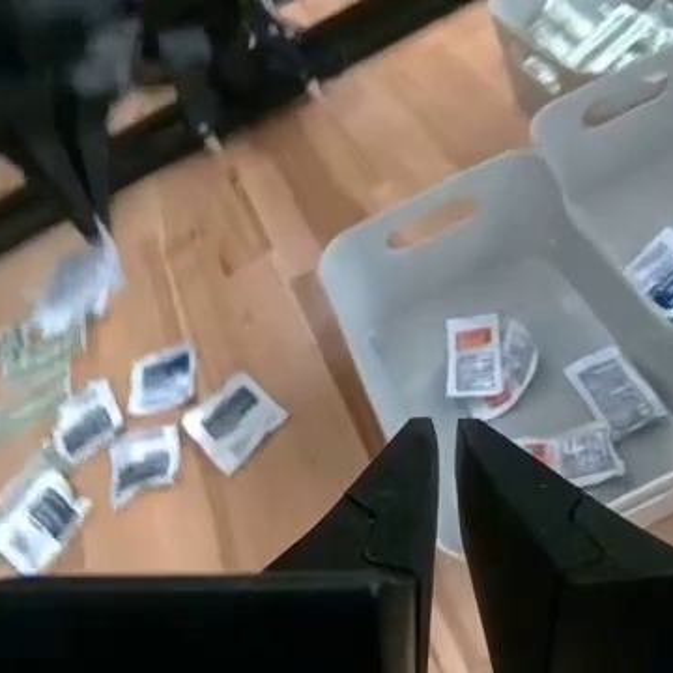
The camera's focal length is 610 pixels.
Could you tell me how long the small white packet @ column 621, row 400 is in the real world, in m?

0.050 m

the small white packet @ column 621, row 400 how wide
(Unit: m)

0.031 m

i need the depth for the small white packet @ column 621, row 400
(Unit: m)

0.311 m

